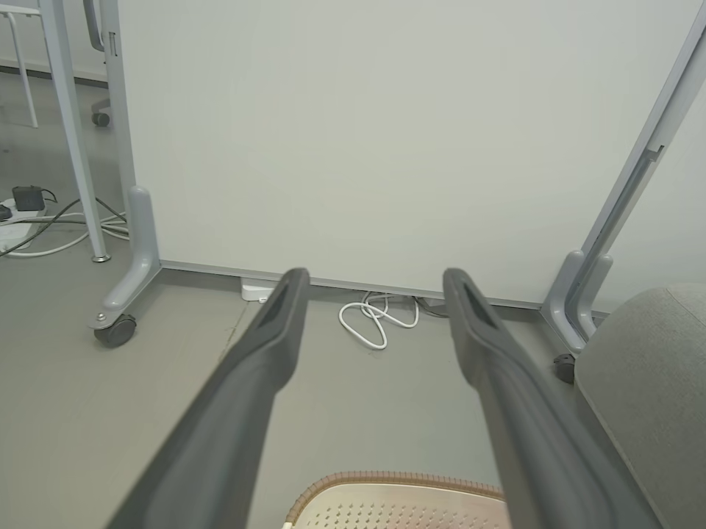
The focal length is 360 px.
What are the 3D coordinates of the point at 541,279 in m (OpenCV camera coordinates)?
(0.462, 0.038, 0.842)

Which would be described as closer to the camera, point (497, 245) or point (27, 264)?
point (497, 245)

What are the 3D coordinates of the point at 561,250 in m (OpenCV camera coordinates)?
(0.489, -0.031, 0.798)

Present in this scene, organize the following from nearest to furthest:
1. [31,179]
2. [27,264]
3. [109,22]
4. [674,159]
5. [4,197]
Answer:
[109,22]
[674,159]
[27,264]
[4,197]
[31,179]

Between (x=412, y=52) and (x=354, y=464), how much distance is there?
68.3cm

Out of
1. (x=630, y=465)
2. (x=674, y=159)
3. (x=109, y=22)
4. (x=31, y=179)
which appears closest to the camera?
(x=630, y=465)

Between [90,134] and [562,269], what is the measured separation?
1.996 m

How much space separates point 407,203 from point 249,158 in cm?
32.0

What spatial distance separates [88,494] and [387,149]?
69.3 cm

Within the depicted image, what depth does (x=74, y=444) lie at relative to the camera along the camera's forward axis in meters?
0.548

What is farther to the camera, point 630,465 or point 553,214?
point 553,214

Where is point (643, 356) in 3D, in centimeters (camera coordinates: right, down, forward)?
(42.0, 13.5, 48.0)

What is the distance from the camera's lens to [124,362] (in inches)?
26.83

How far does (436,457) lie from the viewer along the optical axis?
596mm

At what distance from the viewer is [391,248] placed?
0.801 m

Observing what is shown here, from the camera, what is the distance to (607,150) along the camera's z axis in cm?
66.8

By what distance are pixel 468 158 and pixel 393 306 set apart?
410mm

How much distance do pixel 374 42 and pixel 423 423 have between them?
66.9 cm

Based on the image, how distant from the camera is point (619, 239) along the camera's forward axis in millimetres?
778

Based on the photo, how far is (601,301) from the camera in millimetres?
880

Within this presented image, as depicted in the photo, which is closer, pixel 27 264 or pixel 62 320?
pixel 62 320

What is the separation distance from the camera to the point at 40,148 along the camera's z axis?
1474 millimetres

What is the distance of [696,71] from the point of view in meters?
0.581
